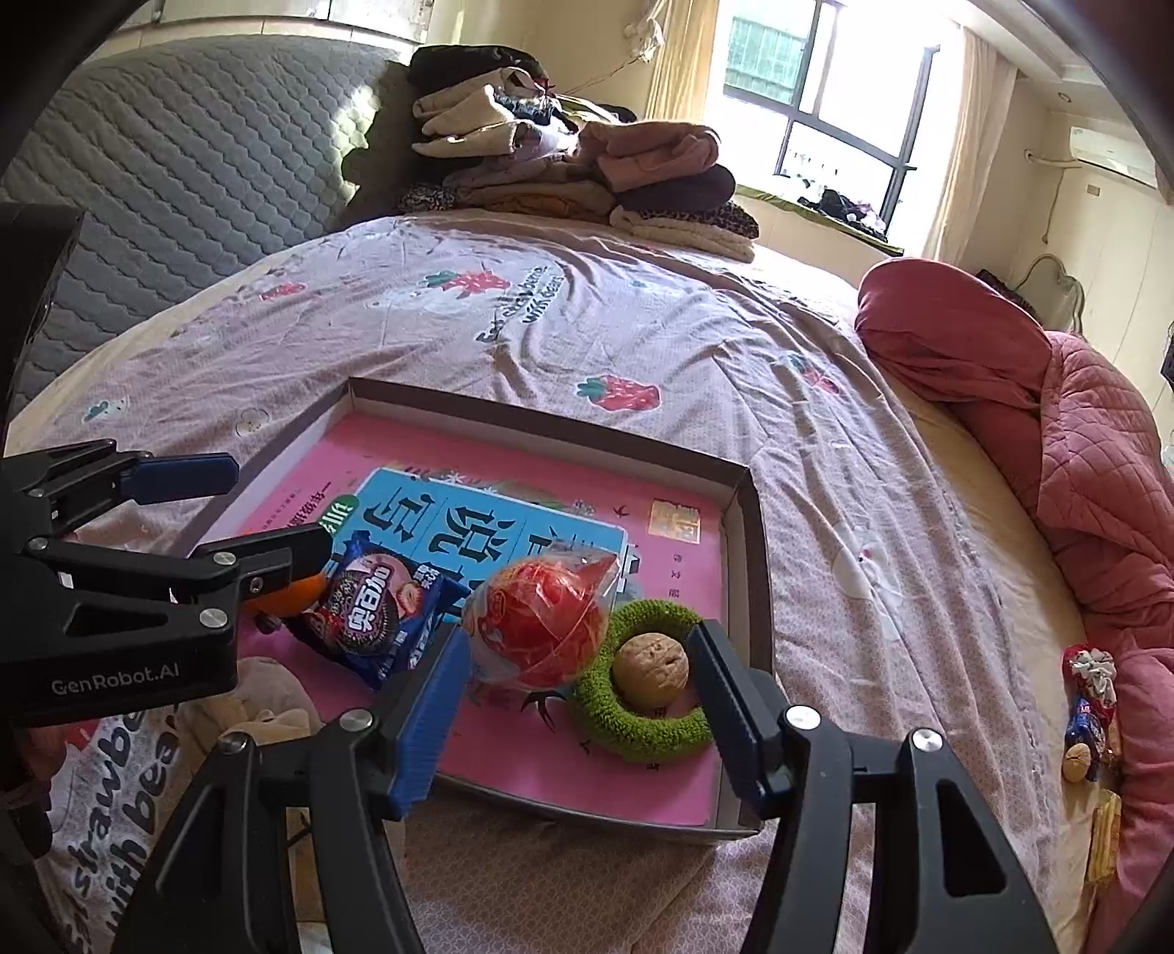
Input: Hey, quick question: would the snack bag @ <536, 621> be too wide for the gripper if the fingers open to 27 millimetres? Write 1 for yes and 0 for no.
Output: 1
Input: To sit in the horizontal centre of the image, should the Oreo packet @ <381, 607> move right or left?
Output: Right.
